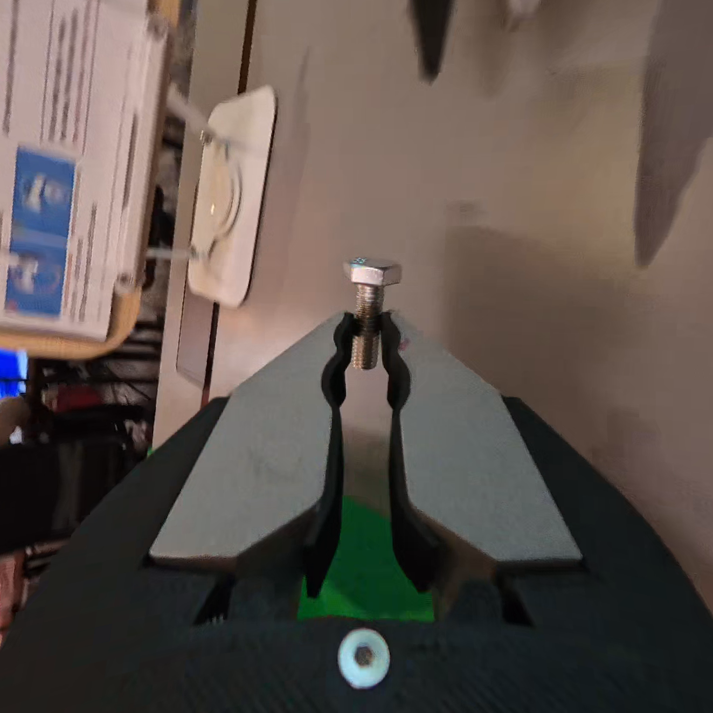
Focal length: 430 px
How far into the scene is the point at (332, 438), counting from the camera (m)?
0.085 m
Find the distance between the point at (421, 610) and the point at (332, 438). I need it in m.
0.152 m
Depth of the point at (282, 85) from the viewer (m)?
0.436 m
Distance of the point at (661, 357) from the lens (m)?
0.191 m
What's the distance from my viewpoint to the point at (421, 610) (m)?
0.195 m
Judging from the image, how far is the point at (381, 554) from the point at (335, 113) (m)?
0.345 m
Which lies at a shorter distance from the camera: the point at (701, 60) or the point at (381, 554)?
the point at (701, 60)
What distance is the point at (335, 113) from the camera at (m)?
0.371 m
